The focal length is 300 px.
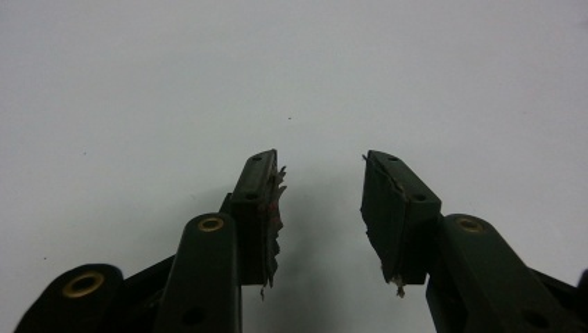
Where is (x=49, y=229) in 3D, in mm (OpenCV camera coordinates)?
(-107, 27, 130)

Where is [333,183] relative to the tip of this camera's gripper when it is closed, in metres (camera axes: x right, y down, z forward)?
(0.010, 0.001, 0.034)

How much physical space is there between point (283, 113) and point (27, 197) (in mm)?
130

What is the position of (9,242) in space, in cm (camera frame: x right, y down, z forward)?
(-12.1, 3.2, 12.7)

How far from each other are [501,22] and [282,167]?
0.663ft

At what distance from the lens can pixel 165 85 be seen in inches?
7.06

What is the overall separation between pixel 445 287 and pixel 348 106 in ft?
0.408

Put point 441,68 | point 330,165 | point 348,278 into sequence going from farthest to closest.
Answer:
point 441,68
point 330,165
point 348,278

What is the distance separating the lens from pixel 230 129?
0.535 feet

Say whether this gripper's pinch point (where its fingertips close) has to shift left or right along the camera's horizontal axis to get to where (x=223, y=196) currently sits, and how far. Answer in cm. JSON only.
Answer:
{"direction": "left", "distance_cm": 4.3}

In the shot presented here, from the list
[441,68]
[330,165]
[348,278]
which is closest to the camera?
[348,278]

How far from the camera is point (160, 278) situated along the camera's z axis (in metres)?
0.065

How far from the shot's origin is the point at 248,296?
120 mm

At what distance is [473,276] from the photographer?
0.055 meters

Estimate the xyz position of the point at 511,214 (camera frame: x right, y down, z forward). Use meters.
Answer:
(0.102, 0.022, 0.140)

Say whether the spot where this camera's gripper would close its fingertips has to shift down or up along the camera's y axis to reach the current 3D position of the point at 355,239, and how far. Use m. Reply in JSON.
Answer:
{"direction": "down", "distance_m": 0.025}

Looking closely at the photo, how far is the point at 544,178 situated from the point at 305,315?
13.7 cm

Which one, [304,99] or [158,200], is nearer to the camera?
[158,200]

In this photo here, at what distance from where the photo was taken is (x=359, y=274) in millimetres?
124

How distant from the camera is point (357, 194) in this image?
0.145 m

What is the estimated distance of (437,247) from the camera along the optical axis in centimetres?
7.2

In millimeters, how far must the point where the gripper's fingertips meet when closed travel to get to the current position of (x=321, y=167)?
40

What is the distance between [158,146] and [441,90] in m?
0.165

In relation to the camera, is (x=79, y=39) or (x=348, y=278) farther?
(x=79, y=39)

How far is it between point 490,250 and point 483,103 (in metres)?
0.146

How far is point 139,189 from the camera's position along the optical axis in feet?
0.465

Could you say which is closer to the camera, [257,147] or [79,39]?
[257,147]
